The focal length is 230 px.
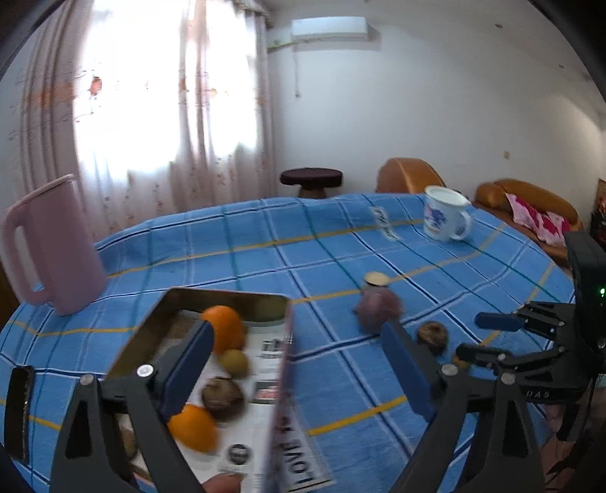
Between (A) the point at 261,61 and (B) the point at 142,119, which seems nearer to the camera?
(B) the point at 142,119

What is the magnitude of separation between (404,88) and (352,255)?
249.0cm

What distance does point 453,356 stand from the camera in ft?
0.59

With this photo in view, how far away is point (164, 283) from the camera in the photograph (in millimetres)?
323

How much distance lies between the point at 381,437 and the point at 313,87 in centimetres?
273.1

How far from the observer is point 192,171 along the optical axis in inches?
48.96

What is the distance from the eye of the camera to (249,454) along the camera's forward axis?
125 mm

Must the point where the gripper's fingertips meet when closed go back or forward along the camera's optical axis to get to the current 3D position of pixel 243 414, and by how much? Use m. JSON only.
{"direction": "forward", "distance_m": 0.026}

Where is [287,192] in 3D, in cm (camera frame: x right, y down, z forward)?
(-9.6, -74.2, 248.2)

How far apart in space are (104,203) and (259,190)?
5.173ft

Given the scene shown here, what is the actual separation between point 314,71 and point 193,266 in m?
2.58

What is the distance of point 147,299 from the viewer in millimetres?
284

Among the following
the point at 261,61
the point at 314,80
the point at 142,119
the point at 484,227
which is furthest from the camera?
the point at 314,80

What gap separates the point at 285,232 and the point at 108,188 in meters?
0.91

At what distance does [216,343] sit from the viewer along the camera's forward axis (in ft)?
0.63

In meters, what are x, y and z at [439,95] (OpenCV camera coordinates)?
(1.547, -1.771, 1.664)

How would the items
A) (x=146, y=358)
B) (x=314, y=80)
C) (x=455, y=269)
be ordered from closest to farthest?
(x=146, y=358) → (x=455, y=269) → (x=314, y=80)

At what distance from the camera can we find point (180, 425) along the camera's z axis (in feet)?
0.39

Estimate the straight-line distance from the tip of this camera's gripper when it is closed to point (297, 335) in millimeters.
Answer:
115

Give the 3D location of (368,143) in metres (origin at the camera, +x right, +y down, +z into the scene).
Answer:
(0.770, -1.235, 2.175)

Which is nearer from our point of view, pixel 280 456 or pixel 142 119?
pixel 280 456

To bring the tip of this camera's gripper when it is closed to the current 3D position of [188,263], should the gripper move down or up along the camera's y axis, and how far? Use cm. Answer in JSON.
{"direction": "up", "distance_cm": 2.8}

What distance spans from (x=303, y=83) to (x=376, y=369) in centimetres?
270.3

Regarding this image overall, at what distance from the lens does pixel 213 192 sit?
1547 millimetres

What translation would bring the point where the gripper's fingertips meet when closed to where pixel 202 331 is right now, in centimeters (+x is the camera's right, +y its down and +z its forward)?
(-4.4, -0.1, -3.2)

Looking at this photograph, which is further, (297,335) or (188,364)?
(297,335)

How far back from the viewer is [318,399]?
0.17 m
